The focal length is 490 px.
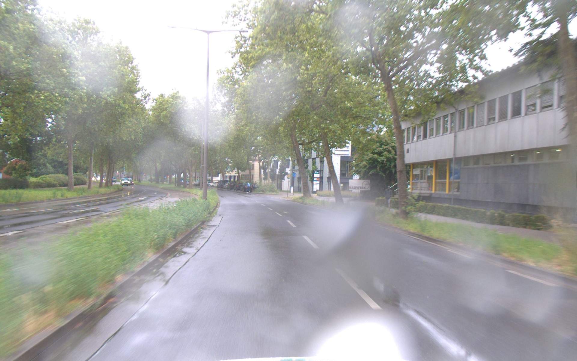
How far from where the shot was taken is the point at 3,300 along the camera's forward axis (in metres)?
4.24

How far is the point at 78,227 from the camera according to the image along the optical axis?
7994 mm

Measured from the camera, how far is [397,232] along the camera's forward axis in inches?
676

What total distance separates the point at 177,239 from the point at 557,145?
21372mm

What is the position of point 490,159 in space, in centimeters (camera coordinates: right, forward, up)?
(1408, 3455, 119)

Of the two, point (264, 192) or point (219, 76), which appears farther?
point (264, 192)

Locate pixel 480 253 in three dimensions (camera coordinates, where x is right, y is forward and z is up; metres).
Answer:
(4.43, 11.47, -1.71)

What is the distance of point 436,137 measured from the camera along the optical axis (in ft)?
137

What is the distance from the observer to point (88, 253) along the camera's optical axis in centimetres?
646

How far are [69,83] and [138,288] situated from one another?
27.0m

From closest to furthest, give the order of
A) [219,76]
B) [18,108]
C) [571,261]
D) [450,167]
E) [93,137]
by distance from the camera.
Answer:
[571,261] → [18,108] → [450,167] → [219,76] → [93,137]

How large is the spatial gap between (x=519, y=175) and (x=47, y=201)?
32154 millimetres

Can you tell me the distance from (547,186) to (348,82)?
15441 mm

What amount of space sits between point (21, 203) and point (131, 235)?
27.3 metres

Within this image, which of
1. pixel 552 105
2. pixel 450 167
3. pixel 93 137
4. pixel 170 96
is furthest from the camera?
pixel 170 96

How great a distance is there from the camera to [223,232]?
16061 millimetres

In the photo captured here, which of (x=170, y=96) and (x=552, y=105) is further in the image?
(x=170, y=96)

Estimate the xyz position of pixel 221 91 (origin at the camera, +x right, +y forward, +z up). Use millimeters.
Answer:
(-6916, 47038, 7899)

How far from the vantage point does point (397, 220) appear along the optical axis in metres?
18.8

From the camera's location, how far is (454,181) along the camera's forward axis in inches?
1481

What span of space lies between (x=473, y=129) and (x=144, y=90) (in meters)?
34.4

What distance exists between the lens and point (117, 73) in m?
47.6

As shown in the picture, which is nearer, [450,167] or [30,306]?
[30,306]
